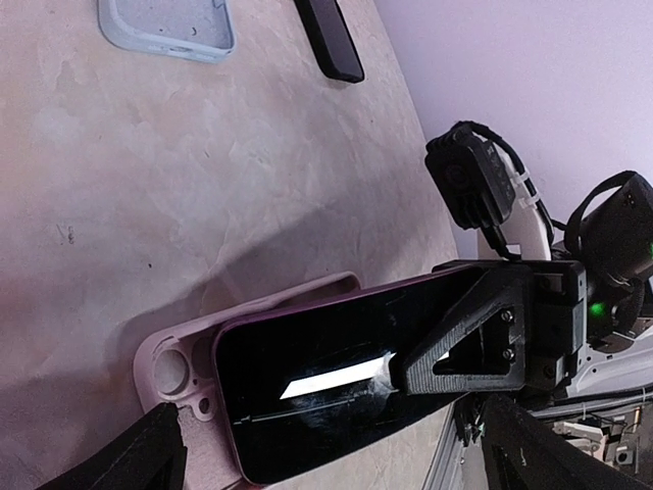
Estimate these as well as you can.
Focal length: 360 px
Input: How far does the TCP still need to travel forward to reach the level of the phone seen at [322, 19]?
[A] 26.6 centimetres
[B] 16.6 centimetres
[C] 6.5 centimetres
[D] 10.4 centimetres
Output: [A] 26.6 centimetres
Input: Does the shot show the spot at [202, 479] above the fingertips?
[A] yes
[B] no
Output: [B] no
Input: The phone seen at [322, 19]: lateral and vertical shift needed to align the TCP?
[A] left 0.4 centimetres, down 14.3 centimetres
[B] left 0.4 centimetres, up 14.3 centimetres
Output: [B] left 0.4 centimetres, up 14.3 centimetres
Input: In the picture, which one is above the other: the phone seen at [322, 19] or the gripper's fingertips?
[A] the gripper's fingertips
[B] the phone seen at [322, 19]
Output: [B] the phone seen at [322, 19]
